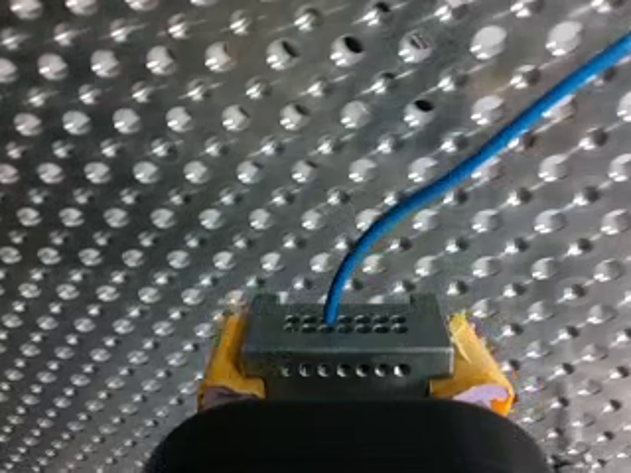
Find the distance between point column 519, row 296 and the camera. Answer in cm. Digits only. Answer: 21.4
Which one is less deep in the scene, point column 312, row 424 or point column 139, row 32? Answer: point column 312, row 424
Say the depth of point column 282, row 324. Answer in cm. Digits only. Answer: 12.0
Find which of point column 56, row 42 and point column 486, row 30 lies farther from the camera. Answer: point column 56, row 42
What's the camera's distance to point column 515, row 150, in cm? Digits only. Answer: 18.2
I need the actual distance from point column 515, row 150 to point column 519, row 296, not the on-screen one. Answer in cm. Digits only. Answer: 5.9
Straight-line distance, point column 282, row 324 to point column 139, row 32, in cm? Digits only. Answer: 11.6
